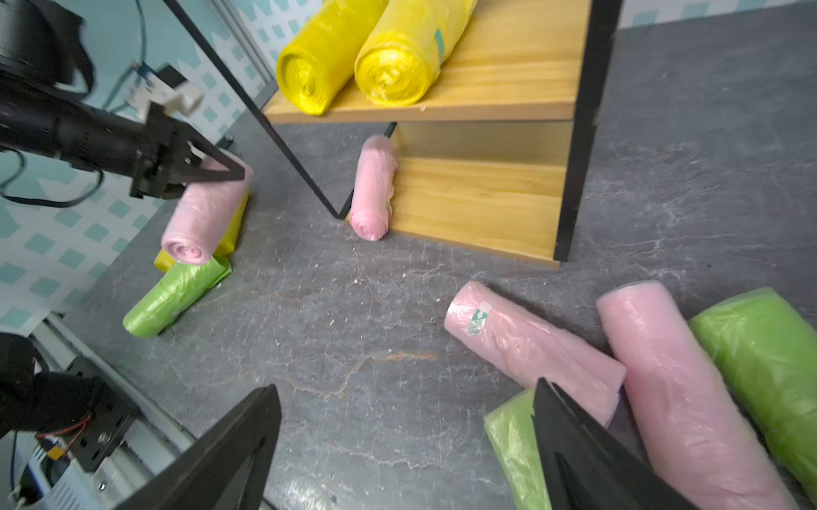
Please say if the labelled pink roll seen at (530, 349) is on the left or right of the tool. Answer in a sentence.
Relative to the gripper, the labelled pink roll seen at (530, 349) is on the right.
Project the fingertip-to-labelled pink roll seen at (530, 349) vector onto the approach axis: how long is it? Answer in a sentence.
The approach-axis offset between the TCP and the labelled pink roll seen at (530, 349) is 10.1cm.
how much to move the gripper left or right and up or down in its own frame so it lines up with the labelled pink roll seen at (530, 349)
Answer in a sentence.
The sideways and vertical offset from the gripper's axis to the labelled pink roll seen at (530, 349) is 9.7cm to the right and 7.5cm down.
